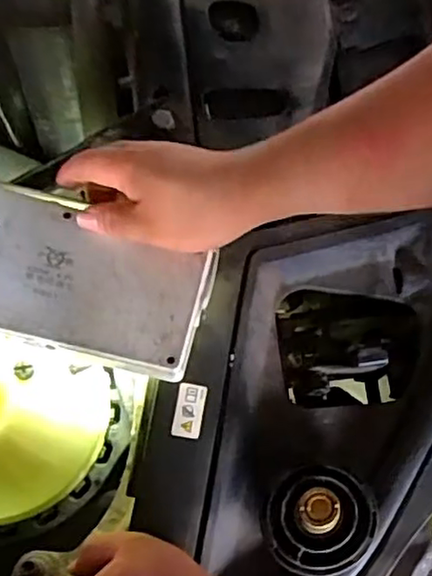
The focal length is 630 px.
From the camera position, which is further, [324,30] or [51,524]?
[324,30]

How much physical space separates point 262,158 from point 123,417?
0.25 m

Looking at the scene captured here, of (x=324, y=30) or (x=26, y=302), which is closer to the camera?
(x=26, y=302)

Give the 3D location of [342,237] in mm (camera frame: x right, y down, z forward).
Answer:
(109, -41, 534)

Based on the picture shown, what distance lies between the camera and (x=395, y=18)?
64.5cm

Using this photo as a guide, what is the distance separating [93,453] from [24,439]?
0.07 m

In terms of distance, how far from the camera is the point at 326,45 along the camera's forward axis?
0.64 m

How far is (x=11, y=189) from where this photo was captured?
49.4cm

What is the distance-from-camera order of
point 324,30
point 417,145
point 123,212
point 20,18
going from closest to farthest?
point 417,145 < point 123,212 < point 324,30 < point 20,18

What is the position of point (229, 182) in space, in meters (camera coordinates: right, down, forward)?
(0.012, -0.066, 0.431)

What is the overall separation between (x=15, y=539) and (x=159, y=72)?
0.41 metres

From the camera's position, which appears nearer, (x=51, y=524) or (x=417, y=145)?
(x=417, y=145)

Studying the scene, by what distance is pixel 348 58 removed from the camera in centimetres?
65.9

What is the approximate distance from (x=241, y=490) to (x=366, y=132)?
10.52 inches

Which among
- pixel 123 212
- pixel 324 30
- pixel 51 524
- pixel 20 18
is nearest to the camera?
pixel 123 212

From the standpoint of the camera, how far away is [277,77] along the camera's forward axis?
0.61 metres

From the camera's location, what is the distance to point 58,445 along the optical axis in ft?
1.67

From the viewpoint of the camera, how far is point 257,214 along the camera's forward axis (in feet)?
1.45

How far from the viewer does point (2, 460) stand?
48.4 cm

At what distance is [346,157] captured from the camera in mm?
409

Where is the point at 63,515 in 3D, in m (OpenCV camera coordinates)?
(-0.124, 0.189, 0.521)

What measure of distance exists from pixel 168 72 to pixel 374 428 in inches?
13.88

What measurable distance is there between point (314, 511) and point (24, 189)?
31.1cm
